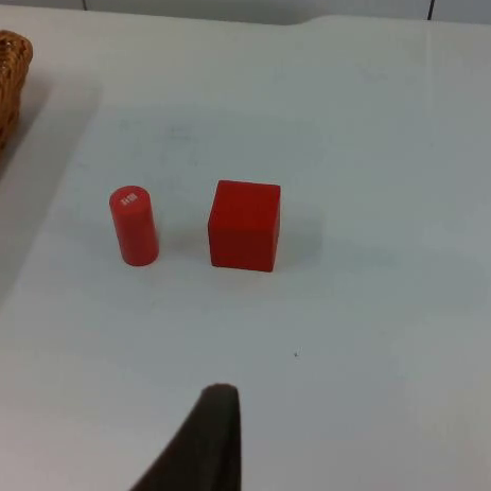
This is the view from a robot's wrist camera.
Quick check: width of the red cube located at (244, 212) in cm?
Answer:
It's about 4.9 cm across.
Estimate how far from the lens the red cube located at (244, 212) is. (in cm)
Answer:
Roughly 46.4 cm.
